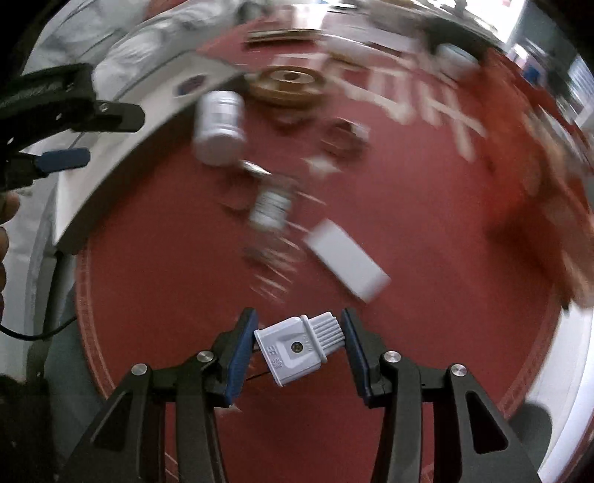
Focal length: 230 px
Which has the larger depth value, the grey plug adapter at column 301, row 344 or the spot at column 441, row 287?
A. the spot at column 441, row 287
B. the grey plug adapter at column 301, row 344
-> A. the spot at column 441, row 287
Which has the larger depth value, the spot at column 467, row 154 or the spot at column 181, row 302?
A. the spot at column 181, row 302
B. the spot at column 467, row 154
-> B. the spot at column 467, row 154
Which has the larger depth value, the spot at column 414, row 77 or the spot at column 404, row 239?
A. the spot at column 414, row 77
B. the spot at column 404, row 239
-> A. the spot at column 414, row 77
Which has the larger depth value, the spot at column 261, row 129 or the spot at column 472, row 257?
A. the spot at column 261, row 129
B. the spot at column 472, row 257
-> A. the spot at column 261, row 129
